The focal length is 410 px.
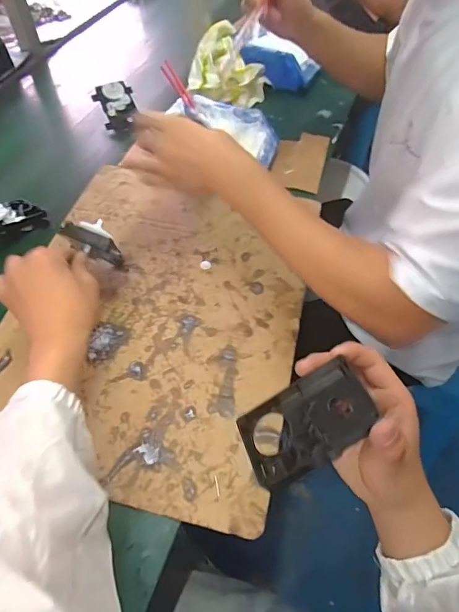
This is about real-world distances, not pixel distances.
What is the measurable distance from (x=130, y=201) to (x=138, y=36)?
71.5 centimetres

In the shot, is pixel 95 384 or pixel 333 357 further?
pixel 95 384

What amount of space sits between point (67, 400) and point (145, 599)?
8.10 inches

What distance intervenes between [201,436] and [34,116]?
2.918 feet

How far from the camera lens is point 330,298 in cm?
44.3

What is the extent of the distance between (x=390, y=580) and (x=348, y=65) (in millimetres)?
738

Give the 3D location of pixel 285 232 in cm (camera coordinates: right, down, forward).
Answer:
(5.9, -7.8, 43.9)

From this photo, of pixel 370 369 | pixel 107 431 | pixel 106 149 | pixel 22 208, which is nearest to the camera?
pixel 370 369

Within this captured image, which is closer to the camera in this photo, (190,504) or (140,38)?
(190,504)

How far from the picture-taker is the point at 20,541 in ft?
0.87

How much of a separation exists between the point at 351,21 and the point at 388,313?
1.00 m

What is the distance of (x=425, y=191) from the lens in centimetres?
37.4

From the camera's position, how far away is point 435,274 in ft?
1.27

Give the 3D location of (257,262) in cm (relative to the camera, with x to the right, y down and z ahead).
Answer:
(4.2, -6.5, 61.6)

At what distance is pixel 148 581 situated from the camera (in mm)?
394

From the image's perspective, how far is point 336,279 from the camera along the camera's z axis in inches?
16.95

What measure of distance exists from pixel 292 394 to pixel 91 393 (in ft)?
0.86

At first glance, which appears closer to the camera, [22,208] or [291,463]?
[291,463]

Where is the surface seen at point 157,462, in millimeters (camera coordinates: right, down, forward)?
(-77, 169, 444)

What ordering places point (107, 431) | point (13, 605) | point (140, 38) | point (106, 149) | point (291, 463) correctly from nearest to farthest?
point (13, 605), point (291, 463), point (107, 431), point (106, 149), point (140, 38)

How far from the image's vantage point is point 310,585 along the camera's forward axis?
3.160 ft

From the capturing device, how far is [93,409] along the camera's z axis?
477 millimetres

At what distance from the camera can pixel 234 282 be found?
1.940ft
